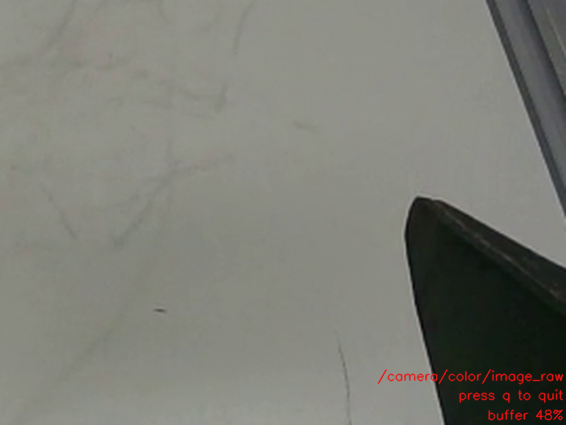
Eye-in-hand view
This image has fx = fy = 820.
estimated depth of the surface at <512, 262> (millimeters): 117
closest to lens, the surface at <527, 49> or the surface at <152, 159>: surface at <152, 159>
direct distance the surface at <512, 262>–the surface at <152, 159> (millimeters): 342
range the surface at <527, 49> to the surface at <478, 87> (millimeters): 57
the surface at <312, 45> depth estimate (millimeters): 484
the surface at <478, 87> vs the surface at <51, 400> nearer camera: surface at <51, 400>
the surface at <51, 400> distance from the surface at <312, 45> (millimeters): 246
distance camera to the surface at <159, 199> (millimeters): 432
